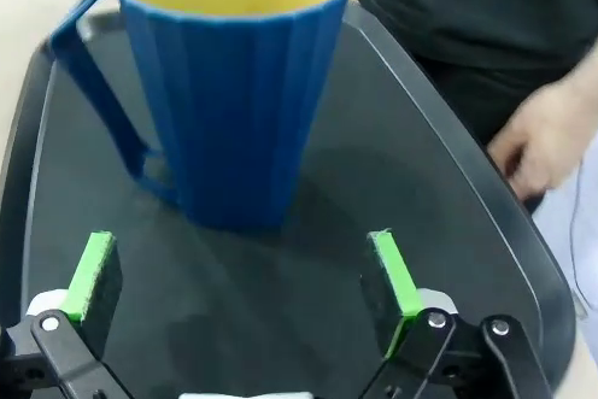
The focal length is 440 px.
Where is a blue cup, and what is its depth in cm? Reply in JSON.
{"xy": [233, 70], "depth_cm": 13.1}
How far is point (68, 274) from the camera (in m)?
0.188
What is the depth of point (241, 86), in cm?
13.6
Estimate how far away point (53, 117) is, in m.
0.263
